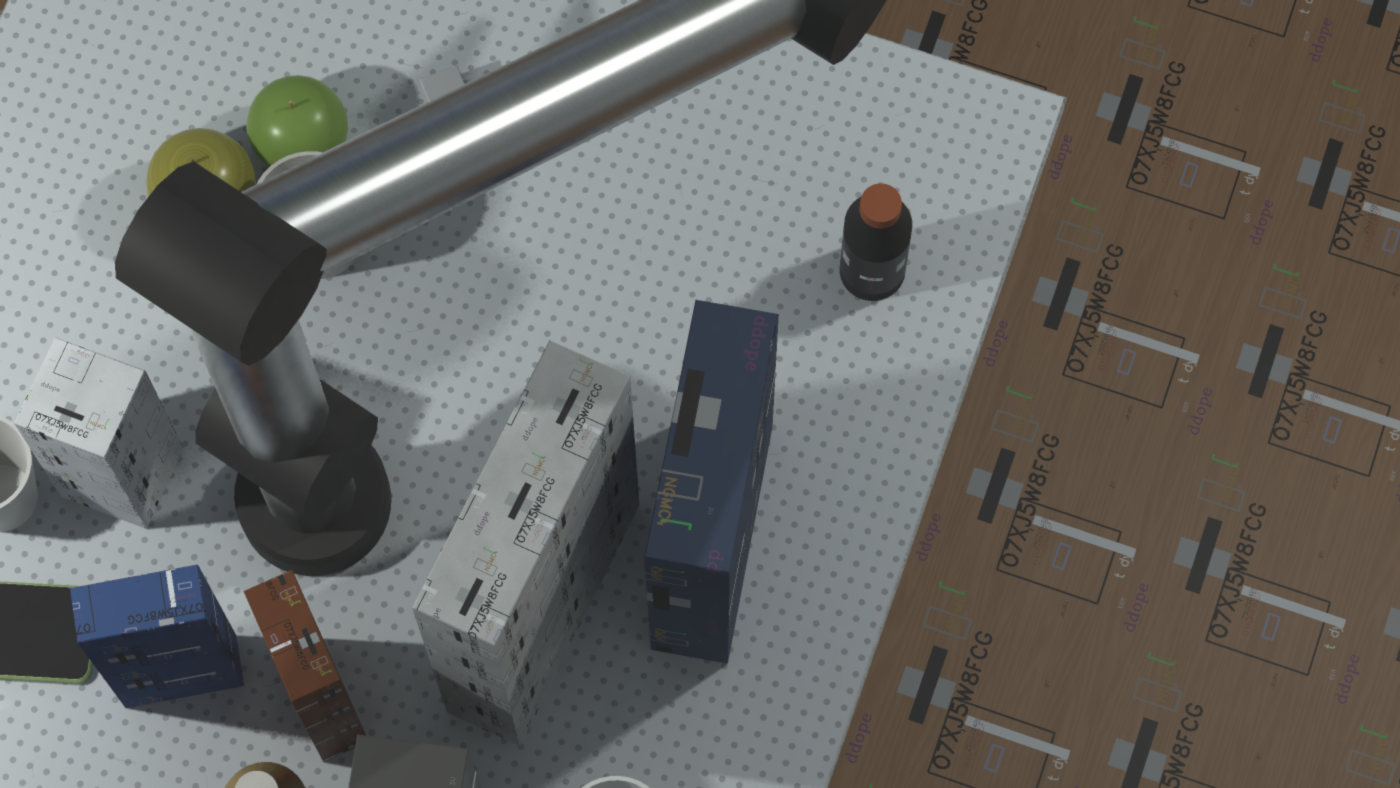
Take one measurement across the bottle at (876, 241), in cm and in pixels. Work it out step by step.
Actual size ~ 5.0 cm
Opposite edges: (842, 237), (909, 246)
Size in pixels = sqrt((909 - 842)**2 + (246 - 237)**2) = 68 px
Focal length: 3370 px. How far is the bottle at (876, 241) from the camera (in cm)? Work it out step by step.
Distance from the camera = focal length * actual size / size in pixels = 3370 * 5.0 / 68 = 247.8 cm
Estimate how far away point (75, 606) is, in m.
2.276
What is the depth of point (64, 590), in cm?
247.4
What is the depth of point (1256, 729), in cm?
321.0
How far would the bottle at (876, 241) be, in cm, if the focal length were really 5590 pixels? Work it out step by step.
Distance from the camera = focal length * actual size / size in pixels = 5590 * 5.0 / 68 = 411.0 cm
